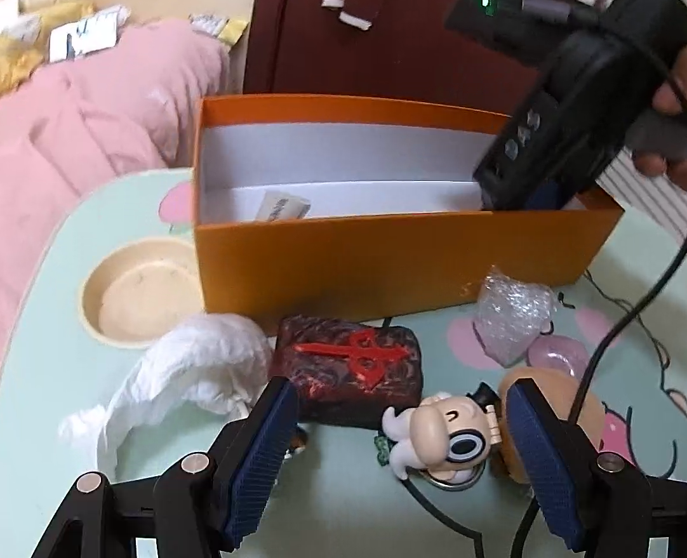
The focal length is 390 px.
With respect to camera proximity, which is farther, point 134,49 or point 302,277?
point 134,49

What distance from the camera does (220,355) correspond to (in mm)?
123

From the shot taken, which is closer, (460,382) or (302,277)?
(302,277)

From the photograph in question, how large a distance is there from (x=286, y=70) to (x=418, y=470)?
2.967 feet

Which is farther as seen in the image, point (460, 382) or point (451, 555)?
point (460, 382)

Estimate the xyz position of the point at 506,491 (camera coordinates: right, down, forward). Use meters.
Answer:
(0.065, 0.089, 0.134)

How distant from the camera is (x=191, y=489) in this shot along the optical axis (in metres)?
0.067

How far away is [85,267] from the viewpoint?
19.3cm

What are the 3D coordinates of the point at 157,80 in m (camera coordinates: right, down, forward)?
(-0.279, -0.282, 0.467)

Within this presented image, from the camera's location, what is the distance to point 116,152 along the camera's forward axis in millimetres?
354

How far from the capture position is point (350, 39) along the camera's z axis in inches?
30.42

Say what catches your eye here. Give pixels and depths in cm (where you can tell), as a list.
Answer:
- orange box (402, 254): 15.7 cm
- mint table (339, 527): 12.1 cm
- sunken cup holder (139, 292): 20.2 cm
- black cable (678, 259)
- dark red block (348, 371): 13.9 cm

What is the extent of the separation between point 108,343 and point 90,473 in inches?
4.18

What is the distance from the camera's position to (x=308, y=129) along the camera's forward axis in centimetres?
23.6

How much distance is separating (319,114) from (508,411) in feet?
0.666

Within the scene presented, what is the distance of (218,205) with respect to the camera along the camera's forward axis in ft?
0.782

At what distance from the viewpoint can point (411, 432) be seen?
0.419ft
